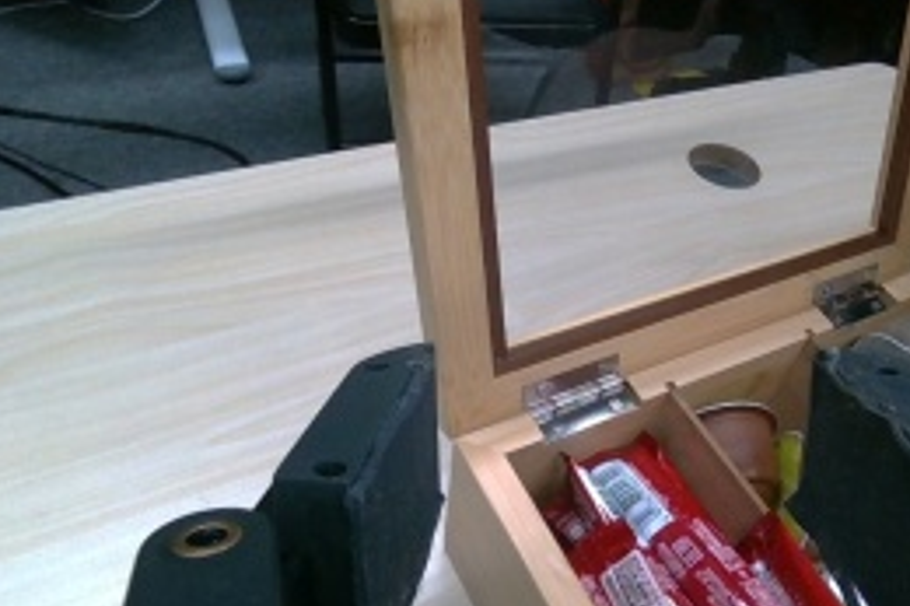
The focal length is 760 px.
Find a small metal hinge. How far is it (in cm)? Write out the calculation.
Location: (579, 397)
Opposite edges: (570, 372), (590, 424)
Span in the image = √((590 - 570)² + (424 - 372)²) = 56 px
Actual span ≈ 1.9 cm
Distance = focal length × actual span / span in the image = 760 × 1.9 / 56 = 25.8 cm
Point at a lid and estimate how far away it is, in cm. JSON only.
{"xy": [701, 197], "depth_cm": 27.0}
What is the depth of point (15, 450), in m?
0.29
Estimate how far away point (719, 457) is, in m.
0.25
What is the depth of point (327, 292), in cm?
37.4
